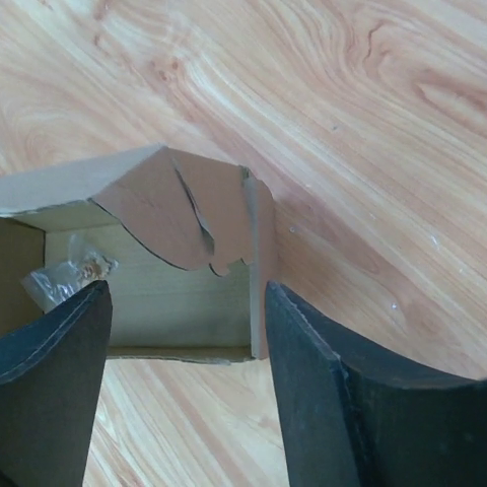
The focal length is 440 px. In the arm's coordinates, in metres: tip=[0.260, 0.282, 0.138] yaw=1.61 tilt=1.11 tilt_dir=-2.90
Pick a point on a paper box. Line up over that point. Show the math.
Paper box: pixel (168, 208)
Going straight down, the gripper lands at: (259, 308)
Offset right in the picture ≈ 0.008 m, after correcting for the viewing angle (in raw pixels, the point is left of the landing spot)
Offset up in the picture ≈ 0.025 m
Picture right, in the arm's axes = (cos(yaw), sin(yaw)) = (cos(1.61), sin(1.61)) = (-0.039, 0.999)
Picture up, in the arm's axes = (-sin(yaw), cos(yaw)) = (-0.999, -0.039)
Move = offset right × picture right + offset up × picture up = 0.008 × (-0.039, 0.999) + 0.025 × (-0.999, -0.039) = (-0.025, 0.007) m
New position = tip + move = (0.260, 0.282) + (-0.025, 0.007) = (0.235, 0.289) m
Length of the move = √((-0.025)² + 0.007²) = 0.026 m
Lined up before moving (within 0.02 m)? 0.026 ≥ 0.02, so no
